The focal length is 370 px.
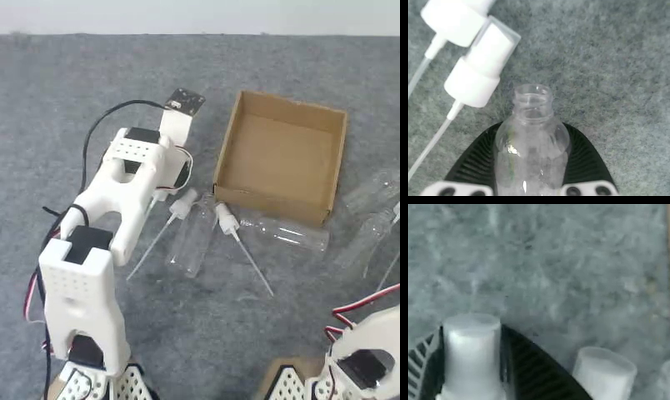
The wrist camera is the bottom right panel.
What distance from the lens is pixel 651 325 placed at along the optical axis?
4.96 inches

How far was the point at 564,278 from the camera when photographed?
116mm

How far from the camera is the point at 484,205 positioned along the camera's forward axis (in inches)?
4.28

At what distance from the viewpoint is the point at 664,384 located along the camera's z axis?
131mm

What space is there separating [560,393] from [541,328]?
1.01 inches

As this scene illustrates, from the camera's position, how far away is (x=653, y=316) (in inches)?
4.93

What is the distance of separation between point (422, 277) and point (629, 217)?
65 mm

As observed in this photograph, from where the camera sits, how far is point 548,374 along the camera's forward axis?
107 mm

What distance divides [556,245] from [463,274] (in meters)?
0.03

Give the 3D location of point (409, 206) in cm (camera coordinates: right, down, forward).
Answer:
(-3.9, -2.9, 10.7)

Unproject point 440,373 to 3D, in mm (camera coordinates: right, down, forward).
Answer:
(-31, 23, 113)

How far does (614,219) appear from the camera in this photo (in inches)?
4.44

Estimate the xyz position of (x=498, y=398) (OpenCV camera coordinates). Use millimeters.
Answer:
(-13, 32, 120)

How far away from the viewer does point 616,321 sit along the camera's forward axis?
12.1 cm

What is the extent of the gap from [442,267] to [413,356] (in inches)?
1.13

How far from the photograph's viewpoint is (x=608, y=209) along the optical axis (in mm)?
112

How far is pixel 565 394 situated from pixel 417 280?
5.6cm

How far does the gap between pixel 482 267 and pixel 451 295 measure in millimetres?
14
